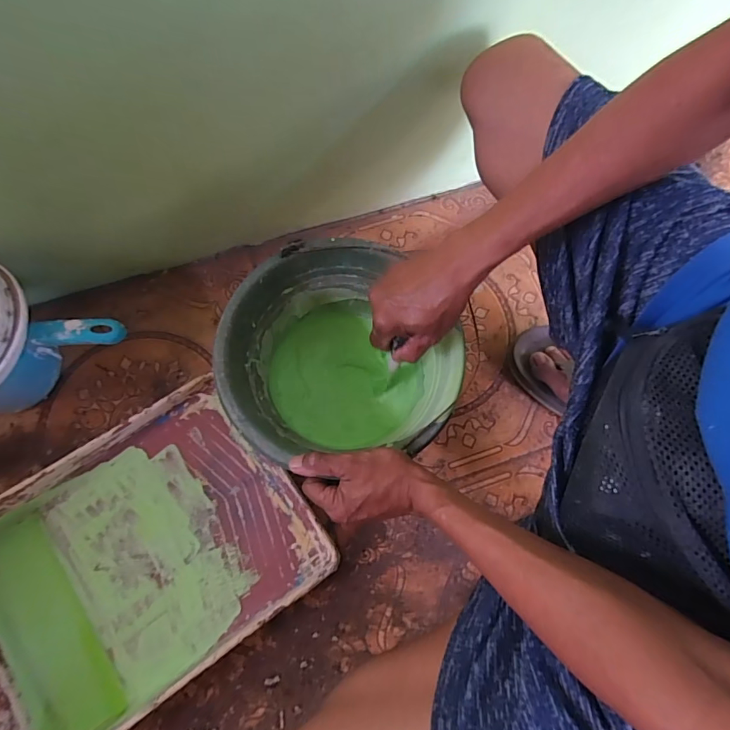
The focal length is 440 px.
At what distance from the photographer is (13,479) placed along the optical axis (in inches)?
22.20

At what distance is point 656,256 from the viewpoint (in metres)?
0.36

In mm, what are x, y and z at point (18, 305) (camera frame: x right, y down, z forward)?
(-372, -64, 476)

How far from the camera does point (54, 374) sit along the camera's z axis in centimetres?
58.9

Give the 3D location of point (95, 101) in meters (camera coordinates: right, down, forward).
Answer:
(-0.261, -0.255, 0.430)

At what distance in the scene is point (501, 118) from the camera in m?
0.43

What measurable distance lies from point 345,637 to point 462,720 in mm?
254

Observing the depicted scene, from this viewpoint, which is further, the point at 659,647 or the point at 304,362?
the point at 304,362

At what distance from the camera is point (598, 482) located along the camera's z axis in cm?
29.3

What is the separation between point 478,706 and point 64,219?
0.64 m

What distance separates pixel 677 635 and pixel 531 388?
0.39m

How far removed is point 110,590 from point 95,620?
1.54 inches

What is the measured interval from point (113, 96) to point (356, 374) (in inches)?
15.61

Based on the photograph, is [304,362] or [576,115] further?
[304,362]

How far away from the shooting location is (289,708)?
0.50 metres

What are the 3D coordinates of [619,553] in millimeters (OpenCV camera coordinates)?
(170, 126, 297)

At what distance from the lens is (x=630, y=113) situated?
30.2 centimetres

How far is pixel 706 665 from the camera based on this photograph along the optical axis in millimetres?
210

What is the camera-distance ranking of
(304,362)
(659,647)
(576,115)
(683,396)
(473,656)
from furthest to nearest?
(304,362)
(576,115)
(473,656)
(683,396)
(659,647)

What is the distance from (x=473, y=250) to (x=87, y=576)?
560 millimetres

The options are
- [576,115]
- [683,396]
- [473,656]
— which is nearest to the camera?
[683,396]

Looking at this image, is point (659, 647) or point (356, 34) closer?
point (659, 647)

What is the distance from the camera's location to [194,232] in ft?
2.02
